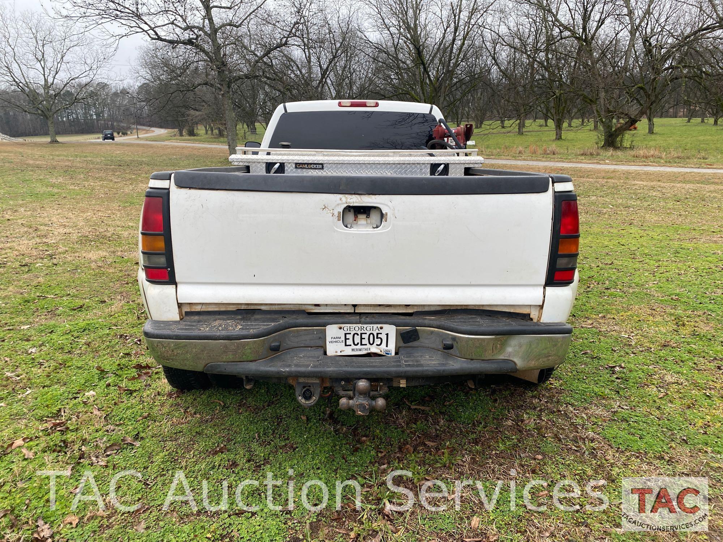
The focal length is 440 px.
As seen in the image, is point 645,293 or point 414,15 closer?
point 645,293

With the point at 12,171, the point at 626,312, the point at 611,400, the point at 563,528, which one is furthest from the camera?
the point at 12,171

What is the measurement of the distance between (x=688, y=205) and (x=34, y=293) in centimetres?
1252

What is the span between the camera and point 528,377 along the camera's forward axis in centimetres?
294

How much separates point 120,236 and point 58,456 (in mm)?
6033

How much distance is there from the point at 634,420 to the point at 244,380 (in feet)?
8.33

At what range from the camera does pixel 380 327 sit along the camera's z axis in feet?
7.69

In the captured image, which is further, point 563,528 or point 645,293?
point 645,293

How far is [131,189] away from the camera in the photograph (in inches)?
535

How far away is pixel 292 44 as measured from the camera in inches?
725

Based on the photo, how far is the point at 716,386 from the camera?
129 inches

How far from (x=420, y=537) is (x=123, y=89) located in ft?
162

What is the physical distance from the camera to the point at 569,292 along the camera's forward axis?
2.43 metres

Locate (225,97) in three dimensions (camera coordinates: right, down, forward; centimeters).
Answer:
(-587, -747, 1898)

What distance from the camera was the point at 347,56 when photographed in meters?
32.6

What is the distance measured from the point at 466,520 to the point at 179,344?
67.1 inches

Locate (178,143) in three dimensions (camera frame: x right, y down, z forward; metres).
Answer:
(-17.66, -12.32, 42.56)

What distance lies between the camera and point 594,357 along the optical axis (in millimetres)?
3732

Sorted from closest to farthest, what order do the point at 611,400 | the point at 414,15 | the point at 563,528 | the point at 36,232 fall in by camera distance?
the point at 563,528 < the point at 611,400 < the point at 36,232 < the point at 414,15

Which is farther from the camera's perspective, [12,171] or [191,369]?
[12,171]

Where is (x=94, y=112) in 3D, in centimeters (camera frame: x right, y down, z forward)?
(-4764, -2839, 7888)

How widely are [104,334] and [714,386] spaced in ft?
16.8

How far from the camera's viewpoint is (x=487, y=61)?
131ft
